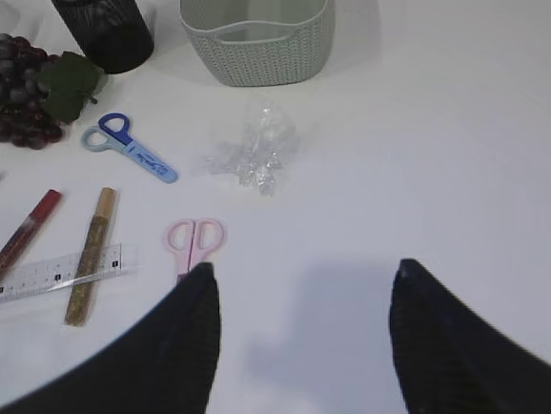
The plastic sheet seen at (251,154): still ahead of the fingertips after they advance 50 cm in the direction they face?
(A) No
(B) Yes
A
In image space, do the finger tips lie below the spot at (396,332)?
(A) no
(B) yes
A
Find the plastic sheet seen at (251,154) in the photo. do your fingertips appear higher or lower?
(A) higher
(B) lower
B
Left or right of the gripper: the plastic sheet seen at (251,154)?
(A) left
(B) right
A
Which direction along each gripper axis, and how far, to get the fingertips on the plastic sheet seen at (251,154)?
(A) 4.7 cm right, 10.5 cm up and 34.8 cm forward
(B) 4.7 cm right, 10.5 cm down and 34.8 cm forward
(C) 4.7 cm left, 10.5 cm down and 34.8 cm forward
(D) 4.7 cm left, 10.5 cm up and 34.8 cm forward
C
